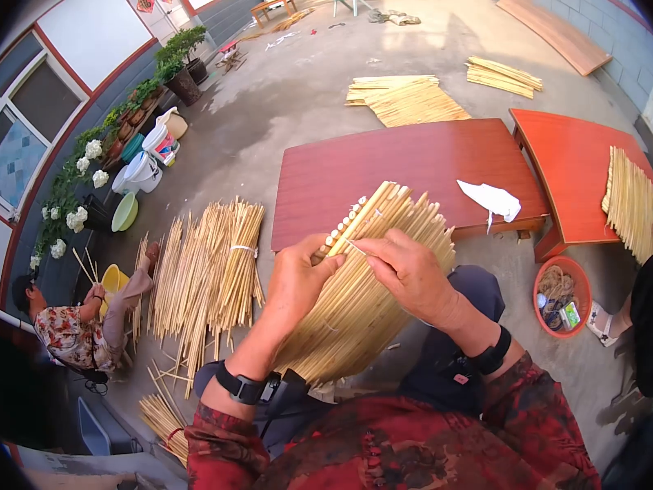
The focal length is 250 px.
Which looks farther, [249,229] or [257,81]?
[257,81]

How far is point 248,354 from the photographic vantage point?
0.827 feet

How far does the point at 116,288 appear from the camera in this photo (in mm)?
1155

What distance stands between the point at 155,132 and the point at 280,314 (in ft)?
6.876

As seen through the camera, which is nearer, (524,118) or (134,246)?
(524,118)

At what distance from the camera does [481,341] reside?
240 mm

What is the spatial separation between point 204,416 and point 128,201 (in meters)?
2.036

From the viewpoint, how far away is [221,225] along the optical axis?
1086 millimetres

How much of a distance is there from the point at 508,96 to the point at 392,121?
0.780 meters

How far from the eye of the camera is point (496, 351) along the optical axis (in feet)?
0.767

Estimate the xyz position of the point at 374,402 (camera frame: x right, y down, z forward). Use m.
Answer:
(0.078, 0.259, 0.349)

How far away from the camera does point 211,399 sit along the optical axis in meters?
0.239

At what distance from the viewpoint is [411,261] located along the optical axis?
247 millimetres

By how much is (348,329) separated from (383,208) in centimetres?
27.2

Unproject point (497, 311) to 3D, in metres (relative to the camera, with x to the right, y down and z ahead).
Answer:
(0.310, 0.123, 0.370)

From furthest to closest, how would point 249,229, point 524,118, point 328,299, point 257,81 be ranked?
point 257,81 → point 249,229 → point 524,118 → point 328,299

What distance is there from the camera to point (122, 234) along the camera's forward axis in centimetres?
164.1

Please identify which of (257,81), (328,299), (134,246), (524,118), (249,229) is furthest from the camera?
(257,81)

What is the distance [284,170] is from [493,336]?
84.8cm

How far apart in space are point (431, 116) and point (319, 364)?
113.5cm

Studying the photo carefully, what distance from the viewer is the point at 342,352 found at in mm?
534

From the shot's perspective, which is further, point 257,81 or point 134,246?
point 257,81

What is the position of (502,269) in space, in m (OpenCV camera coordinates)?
(0.610, 0.088, 0.712)
